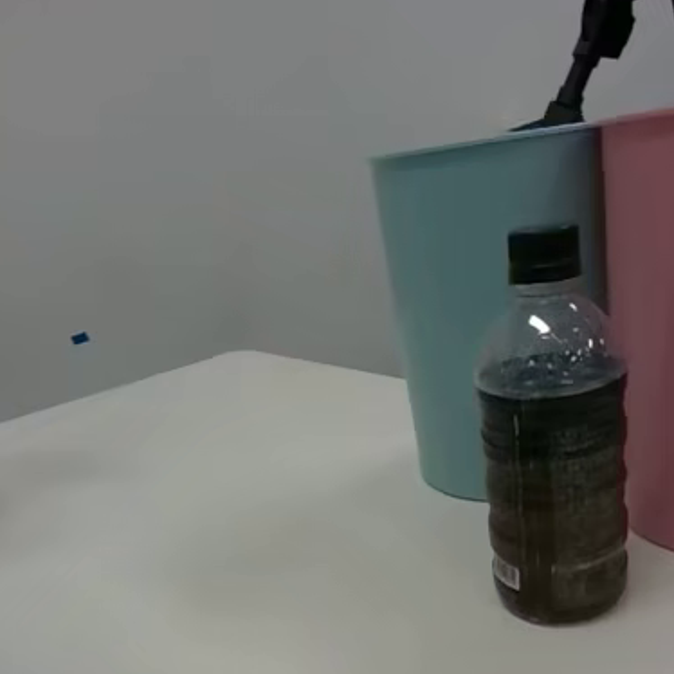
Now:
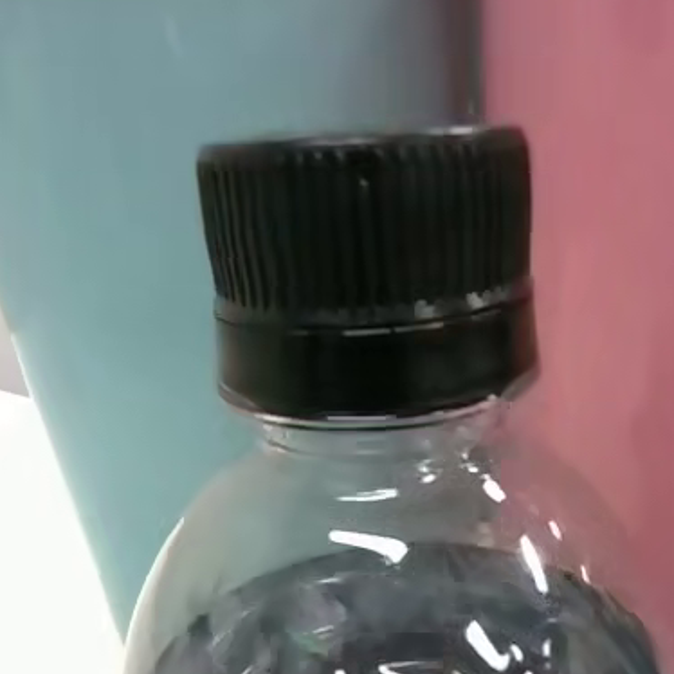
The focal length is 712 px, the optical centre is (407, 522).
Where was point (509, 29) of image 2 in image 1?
[607, 174]
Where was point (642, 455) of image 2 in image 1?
[652, 327]
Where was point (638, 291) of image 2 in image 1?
[646, 265]
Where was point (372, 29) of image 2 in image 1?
[560, 171]
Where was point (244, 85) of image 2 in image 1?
[509, 196]
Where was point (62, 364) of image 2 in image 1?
[422, 311]
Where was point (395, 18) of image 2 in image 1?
[569, 165]
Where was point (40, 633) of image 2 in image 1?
[375, 467]
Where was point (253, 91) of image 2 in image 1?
[512, 198]
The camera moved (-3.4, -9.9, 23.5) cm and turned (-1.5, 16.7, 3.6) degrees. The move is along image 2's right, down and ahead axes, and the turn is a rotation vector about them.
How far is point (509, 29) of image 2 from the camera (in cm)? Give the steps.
Same point in image 1: (607, 174)
Lens distortion: too large to triangulate
Estimated depth ~ 12.8 cm
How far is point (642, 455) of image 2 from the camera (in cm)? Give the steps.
Same point in image 1: (652, 327)
Lens distortion: small
With the camera's turn undone = (652, 327) rotated by (1.5, -16.7, -3.6) degrees = (424, 309)
Disparity in x = 424 - 642 = -218 px
Pixels from centre = 424 - 407 = 17 px
Depth = (focal length * move right - pixels from centre * move ahead) / disparity = (712 * (-3.4) - 17 * 23.5) / (-218) = (-2420.8 - 399.5) / (-218) = -2820.3 / (-218) = 12.9 cm
